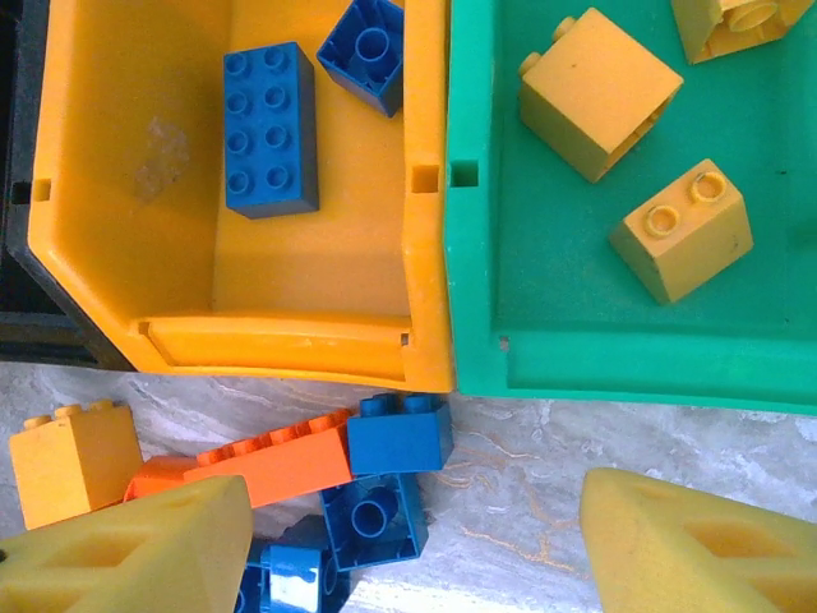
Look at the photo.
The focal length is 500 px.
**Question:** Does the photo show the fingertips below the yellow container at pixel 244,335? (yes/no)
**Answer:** Yes.

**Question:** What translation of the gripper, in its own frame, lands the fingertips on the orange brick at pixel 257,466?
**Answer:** 2.2 inches to the left, then 2.2 inches down, then 2.6 inches forward.

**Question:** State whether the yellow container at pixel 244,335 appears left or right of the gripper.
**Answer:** Left.

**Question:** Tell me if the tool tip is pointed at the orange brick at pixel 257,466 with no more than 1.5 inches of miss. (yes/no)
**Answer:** No.

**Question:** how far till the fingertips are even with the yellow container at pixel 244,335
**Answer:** 3.0 inches.

